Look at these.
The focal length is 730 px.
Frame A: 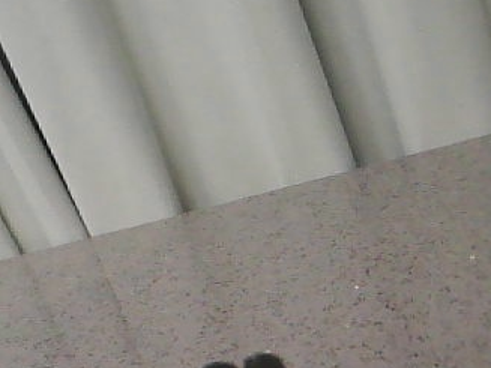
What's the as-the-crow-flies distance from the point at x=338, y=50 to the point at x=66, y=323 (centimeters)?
Looks like 31.8 cm.
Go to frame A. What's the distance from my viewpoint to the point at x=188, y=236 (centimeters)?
Maybe 62.9 cm.
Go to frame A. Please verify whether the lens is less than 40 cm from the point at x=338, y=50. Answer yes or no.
no
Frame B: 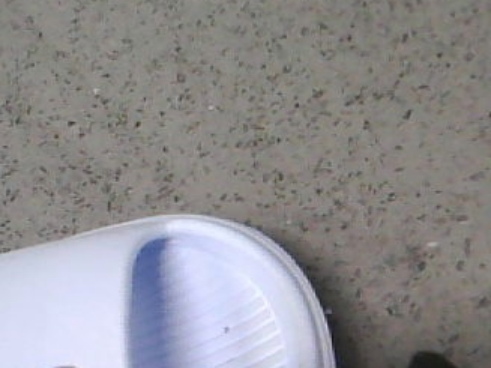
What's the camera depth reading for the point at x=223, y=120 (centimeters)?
26.7 cm from the camera.
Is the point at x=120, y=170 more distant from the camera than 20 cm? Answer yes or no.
yes
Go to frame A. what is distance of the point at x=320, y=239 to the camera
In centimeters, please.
54.5 cm or so.
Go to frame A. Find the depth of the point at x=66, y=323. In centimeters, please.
I'd say 55.0 cm.
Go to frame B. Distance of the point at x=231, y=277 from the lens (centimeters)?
The point at x=231, y=277 sits about 21.0 cm away.
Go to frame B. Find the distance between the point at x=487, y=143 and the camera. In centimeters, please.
22.5 cm from the camera.
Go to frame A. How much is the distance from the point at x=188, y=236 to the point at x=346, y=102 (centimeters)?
My estimate is 18.1 cm.
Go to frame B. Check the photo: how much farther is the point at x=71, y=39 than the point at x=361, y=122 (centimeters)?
7.6 cm behind.
